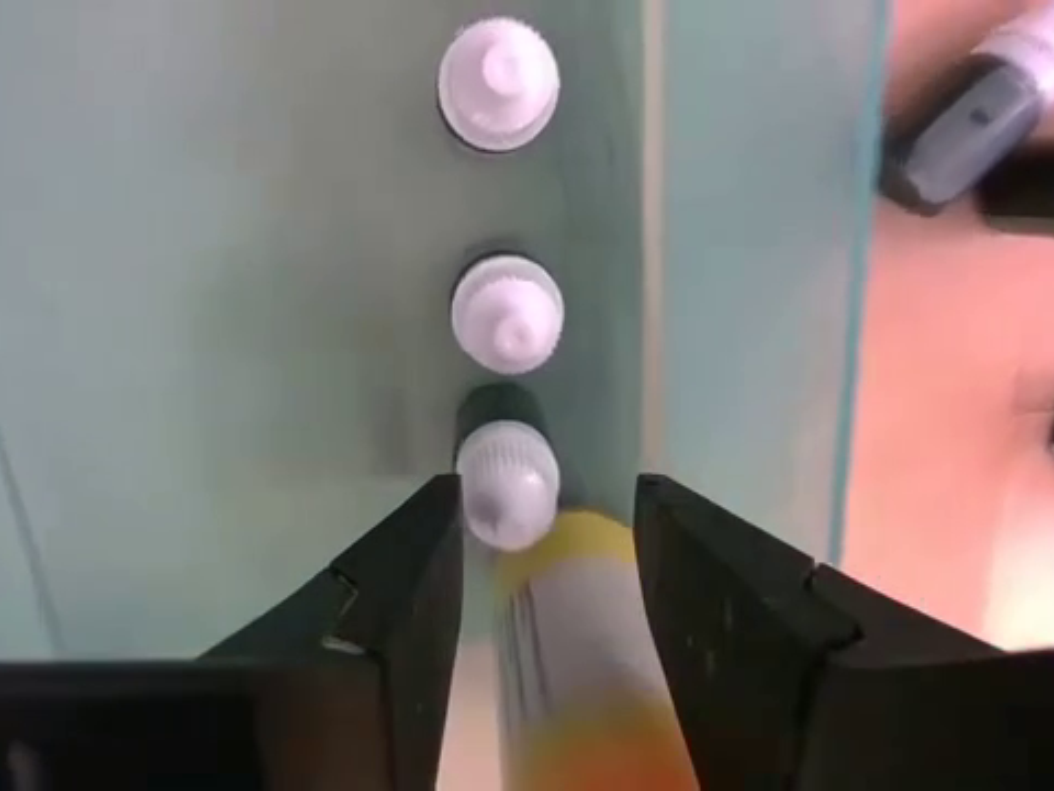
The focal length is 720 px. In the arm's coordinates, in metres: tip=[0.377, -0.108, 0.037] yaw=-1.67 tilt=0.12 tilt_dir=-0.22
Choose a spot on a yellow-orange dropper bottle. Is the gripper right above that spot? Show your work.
Yellow-orange dropper bottle: pixel (569, 620)
Where the gripper would land: (559, 499)
Gap right in the image ≈ 0.002 m
Gap up in the image ≈ -0.021 m
Image right, in the arm's axes = (cos(yaw), sin(yaw)) = (cos(-1.67), sin(-1.67)) = (-0.099, -0.995)
Image up, in the arm's axes = (-sin(yaw), cos(yaw)) = (0.995, -0.099)
Move = gap right × image right + gap up × image up = 0.002 × (-0.099, -0.995) + (-0.021) × (0.995, -0.099) = (-0.021, 0.000) m
Target = tip + move = (0.377, -0.108) + (-0.021, 0.000) = (0.356, -0.108) m
Length of the move = √((-0.021)² + 0.000²) = 0.021 m
Lined up (within 0.02 m)? 0.021 ≥ 0.02, so no
